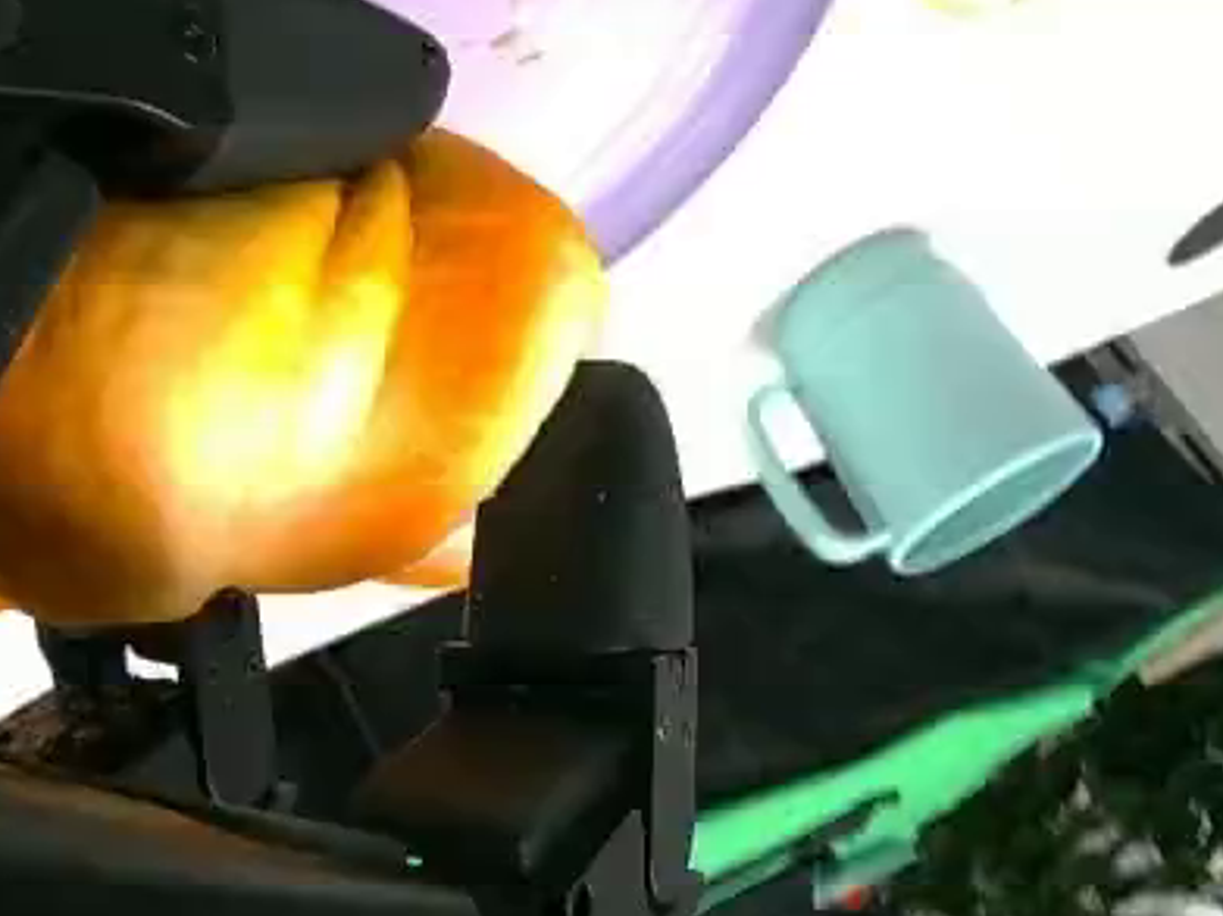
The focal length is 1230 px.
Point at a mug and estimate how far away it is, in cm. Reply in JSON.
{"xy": [952, 436], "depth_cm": 38.7}
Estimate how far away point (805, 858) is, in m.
1.241
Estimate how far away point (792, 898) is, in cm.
137.4
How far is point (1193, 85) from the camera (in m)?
0.419
